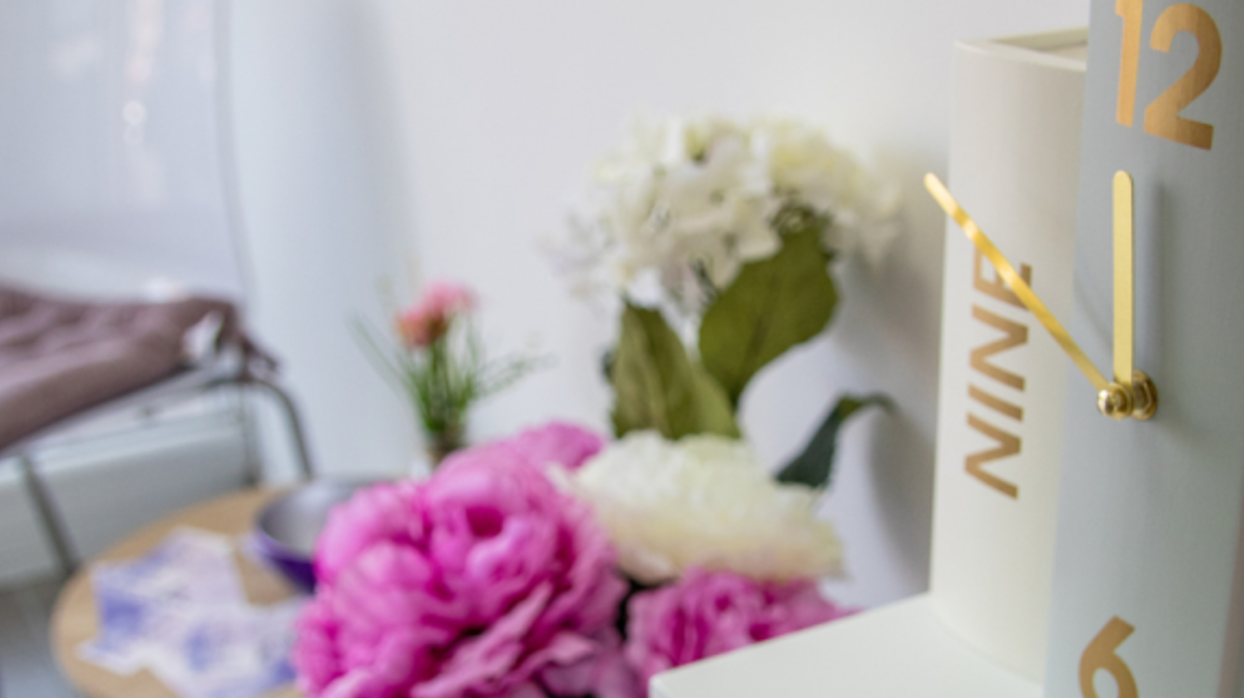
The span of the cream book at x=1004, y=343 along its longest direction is 19.9 centimeters.
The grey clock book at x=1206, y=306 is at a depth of 51.2 centimeters.
